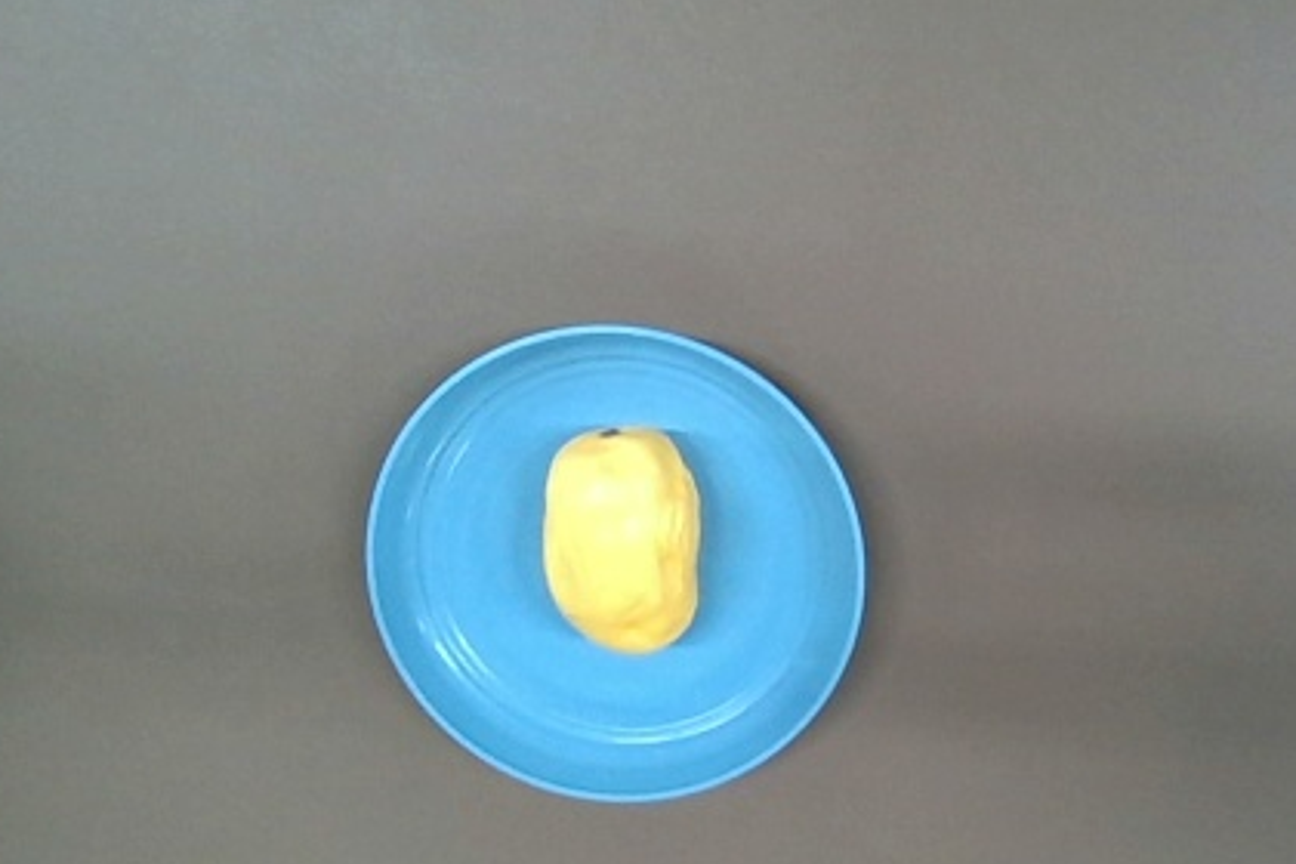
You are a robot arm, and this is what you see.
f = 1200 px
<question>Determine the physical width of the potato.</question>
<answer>About 0.057 m</answer>
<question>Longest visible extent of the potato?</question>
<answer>About 0.084 m</answer>
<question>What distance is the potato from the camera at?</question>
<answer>About 0.438 m</answer>
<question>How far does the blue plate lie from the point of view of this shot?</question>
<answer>About 0.495 m</answer>
